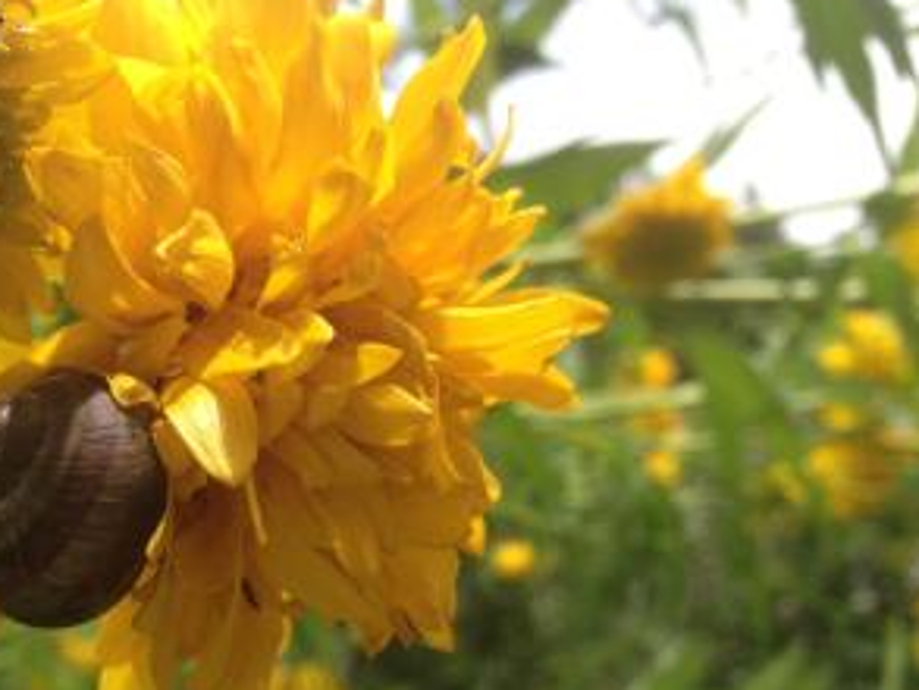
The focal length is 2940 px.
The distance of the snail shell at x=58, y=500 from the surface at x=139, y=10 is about 63 mm.
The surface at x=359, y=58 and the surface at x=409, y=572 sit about 63 mm from each other.
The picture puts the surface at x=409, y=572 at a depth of 360 mm.
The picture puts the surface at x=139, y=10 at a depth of 353 mm.
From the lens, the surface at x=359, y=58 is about 352 mm away.
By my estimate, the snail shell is 332 mm from the camera.
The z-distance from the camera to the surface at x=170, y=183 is 344 mm.
